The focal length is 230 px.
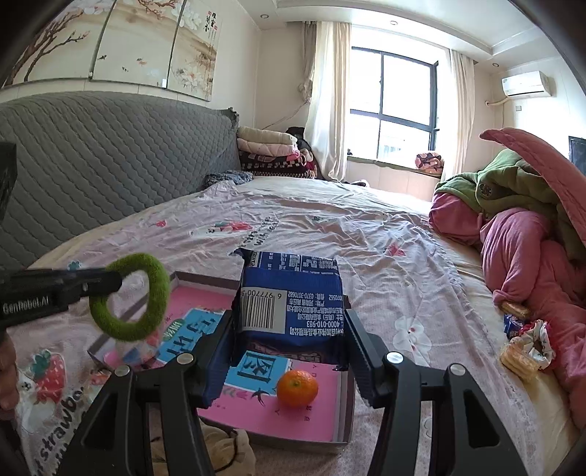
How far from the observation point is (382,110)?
2.68m

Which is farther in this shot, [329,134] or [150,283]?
[329,134]

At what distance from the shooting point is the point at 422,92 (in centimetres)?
234.2

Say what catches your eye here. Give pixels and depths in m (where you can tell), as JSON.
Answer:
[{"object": "orange", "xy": [297, 388], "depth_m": 0.180}, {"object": "pink bedding", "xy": [520, 248]}, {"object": "scrunchie", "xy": [537, 342]}]

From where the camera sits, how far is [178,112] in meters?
0.98

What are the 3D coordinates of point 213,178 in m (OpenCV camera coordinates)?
(-0.482, -0.486, 1.289)

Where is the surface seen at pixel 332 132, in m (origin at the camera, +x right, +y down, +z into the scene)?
(0.480, -1.424, 2.277)

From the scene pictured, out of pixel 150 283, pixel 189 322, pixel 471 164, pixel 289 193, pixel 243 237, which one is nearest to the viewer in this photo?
pixel 150 283

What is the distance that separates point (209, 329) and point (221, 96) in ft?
7.07

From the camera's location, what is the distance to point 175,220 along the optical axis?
643 mm

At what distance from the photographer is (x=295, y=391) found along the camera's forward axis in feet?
0.58

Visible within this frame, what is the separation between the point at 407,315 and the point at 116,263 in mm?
395

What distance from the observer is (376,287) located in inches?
15.88

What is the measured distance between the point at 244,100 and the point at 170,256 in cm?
242.5

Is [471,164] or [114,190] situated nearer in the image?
[114,190]

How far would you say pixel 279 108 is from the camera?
2.35m

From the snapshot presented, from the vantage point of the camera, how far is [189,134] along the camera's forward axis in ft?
3.60

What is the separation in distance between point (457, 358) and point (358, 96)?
3.61m
